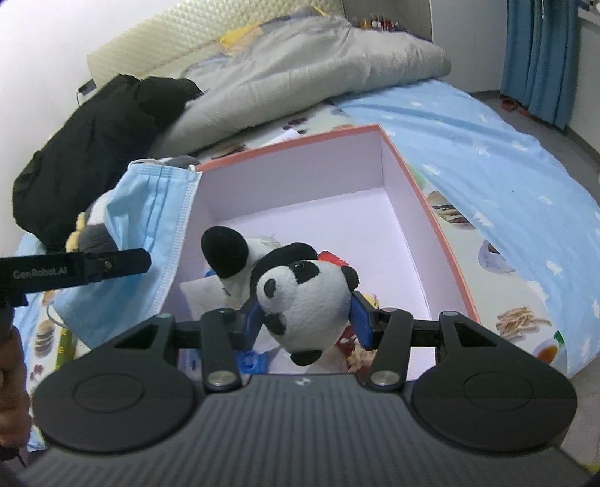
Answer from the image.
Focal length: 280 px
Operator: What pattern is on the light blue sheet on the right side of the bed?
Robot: It has small white shapes scattered over the light blue fabric.
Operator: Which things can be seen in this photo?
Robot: In view are a panda plush, an open box, a light blue face mask, a black cloth, a grey blanket, a bed, a blue curtain and gripper parts.
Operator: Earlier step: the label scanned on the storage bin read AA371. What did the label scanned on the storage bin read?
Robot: The label read AA371.
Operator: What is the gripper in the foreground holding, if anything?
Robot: It is holding a black and white stuffed toy between its jaws.
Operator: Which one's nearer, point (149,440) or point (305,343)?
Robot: Point (149,440)
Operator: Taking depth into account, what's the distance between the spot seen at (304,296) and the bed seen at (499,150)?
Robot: 554 mm
